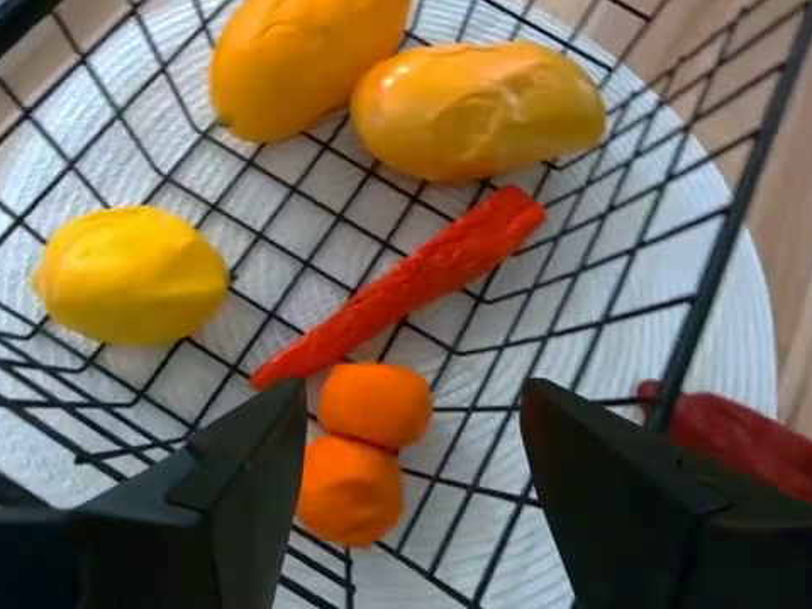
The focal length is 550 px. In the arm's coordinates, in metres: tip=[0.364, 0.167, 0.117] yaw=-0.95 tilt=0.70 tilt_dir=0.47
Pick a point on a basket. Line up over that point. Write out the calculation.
Basket: pixel (102, 136)
Spot straight below the gripper: (373, 448)
Gap right in the image ≈ -0.121 m
Gap up in the image ≈ 0.137 m
Image right, in the arm's axes = (cos(yaw), sin(yaw)) = (cos(-0.95), sin(-0.95)) = (0.582, -0.813)
Image up, in the arm's axes = (-sin(yaw), cos(yaw)) = (0.813, 0.582)
Move = gap right × image right + gap up × image up = -0.121 × (0.582, -0.813) + 0.137 × (0.813, 0.582) = (0.041, 0.178) m
New position = tip + move = (0.364, 0.167) + (0.041, 0.178) = (0.405, 0.345) m
Length of the move = √(0.041² + 0.178²) = 0.183 m
Lined up already (within 0.02 m)? 0.183 ≥ 0.02, so no
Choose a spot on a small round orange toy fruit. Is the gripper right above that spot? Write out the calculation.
Small round orange toy fruit: pixel (377, 394)
Spot straight below the gripper: (373, 448)
Gap right in the image ≈ 0.001 m
Gap up in the image ≈ 0.018 m
Image right, in the arm's axes = (cos(yaw), sin(yaw)) = (cos(-0.95), sin(-0.95)) = (0.582, -0.813)
Image up, in the arm's axes = (-sin(yaw), cos(yaw)) = (0.813, 0.582)
Move = gap right × image right + gap up × image up = 0.001 × (0.582, -0.813) + 0.018 × (0.813, 0.582) = (0.015, 0.010) m
New position = tip + move = (0.364, 0.167) + (0.015, 0.010) = (0.379, 0.177) m
Length of the move = √(0.015² + 0.010²) = 0.018 m
Lined up (within 0.02 m)? 0.018 < 0.02, so yes
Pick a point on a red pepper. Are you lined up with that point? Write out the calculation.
Red pepper: pixel (478, 241)
Spot straight below the gripper: (373, 448)
Gap right in the image ≈ 0.044 m
Gap up in the image ≈ 0.084 m
Image right, in the arm's axes = (cos(yaw), sin(yaw)) = (cos(-0.95), sin(-0.95)) = (0.582, -0.813)
Image up, in the arm's axes = (-sin(yaw), cos(yaw)) = (0.813, 0.582)
Move = gap right × image right + gap up × image up = 0.044 × (0.582, -0.813) + 0.084 × (0.813, 0.582) = (0.094, 0.013) m
New position = tip + move = (0.364, 0.167) + (0.094, 0.013) = (0.458, 0.180) m
Length of the move = √(0.094² + 0.013²) = 0.095 m
Lined up (within 0.02 m)? 0.095 ≥ 0.02, so no
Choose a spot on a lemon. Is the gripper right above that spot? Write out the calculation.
Lemon: pixel (131, 272)
Spot straight below the gripper: (373, 448)
Gap right in the image ≈ -0.088 m
Gap up in the image ≈ 0.059 m
Image right, in the arm's axes = (cos(yaw), sin(yaw)) = (cos(-0.95), sin(-0.95)) = (0.582, -0.813)
Image up, in the arm's axes = (-sin(yaw), cos(yaw)) = (0.813, 0.582)
Move = gap right × image right + gap up × image up = -0.088 × (0.582, -0.813) + 0.059 × (0.813, 0.582) = (-0.003, 0.106) m
New position = tip + move = (0.364, 0.167) + (-0.003, 0.106) = (0.361, 0.273) m
Length of the move = √((-0.003)² + 0.106²) = 0.106 m
Lined up (within 0.02 m)? 0.106 ≥ 0.02, so no
